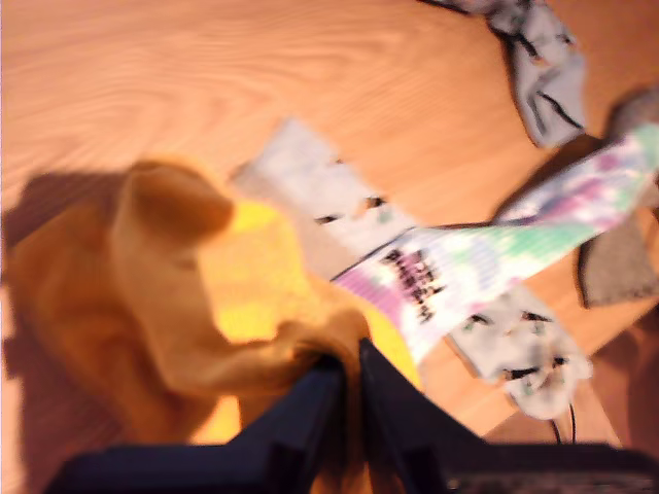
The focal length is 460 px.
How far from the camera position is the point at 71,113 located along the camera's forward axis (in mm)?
267

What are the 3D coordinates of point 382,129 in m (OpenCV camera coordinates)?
(0.033, -0.090, 0.339)

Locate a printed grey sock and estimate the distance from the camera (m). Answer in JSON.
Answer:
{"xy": [320, 197], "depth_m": 0.298}

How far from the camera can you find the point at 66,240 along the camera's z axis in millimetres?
235

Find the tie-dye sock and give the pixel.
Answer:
(494, 262)

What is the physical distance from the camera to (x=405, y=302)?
0.285m

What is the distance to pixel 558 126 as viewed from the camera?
0.389 metres

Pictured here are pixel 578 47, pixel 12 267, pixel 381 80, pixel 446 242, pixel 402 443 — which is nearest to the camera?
pixel 402 443

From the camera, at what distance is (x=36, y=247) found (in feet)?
0.767

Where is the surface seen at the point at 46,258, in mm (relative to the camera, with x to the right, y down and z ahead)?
(-144, 3, 233)

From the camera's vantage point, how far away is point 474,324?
320 millimetres

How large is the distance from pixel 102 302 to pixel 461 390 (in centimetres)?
23.1

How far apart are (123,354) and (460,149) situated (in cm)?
27.2

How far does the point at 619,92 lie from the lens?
43.7 cm

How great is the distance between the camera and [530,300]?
0.344 meters

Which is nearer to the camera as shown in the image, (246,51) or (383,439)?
(383,439)

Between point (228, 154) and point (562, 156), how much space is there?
279mm

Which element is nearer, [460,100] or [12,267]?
[12,267]

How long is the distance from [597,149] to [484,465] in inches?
16.96
